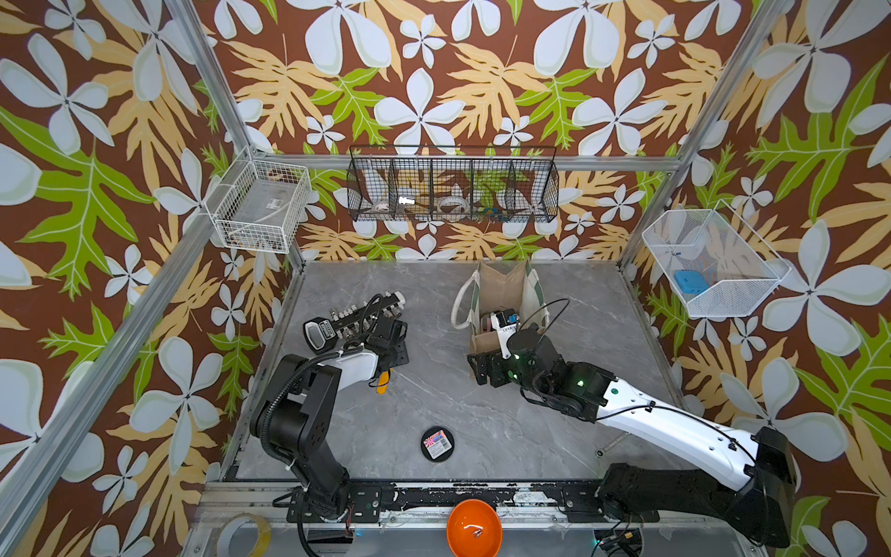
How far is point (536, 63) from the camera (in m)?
0.77
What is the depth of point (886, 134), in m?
0.52
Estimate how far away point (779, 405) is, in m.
0.67
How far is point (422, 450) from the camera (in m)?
0.81
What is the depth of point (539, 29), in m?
0.72
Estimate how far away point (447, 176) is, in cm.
96.8
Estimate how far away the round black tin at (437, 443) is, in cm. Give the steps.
Actual size ≈ 8.2 cm
Opposite edges: (420, 443), (454, 443)
Apparent size = 454 - 420 = 34 px
Focal length ≈ 340 px
Depth = focal length * actual size / apparent size = 340 * 8.2 / 34 = 82.0 cm
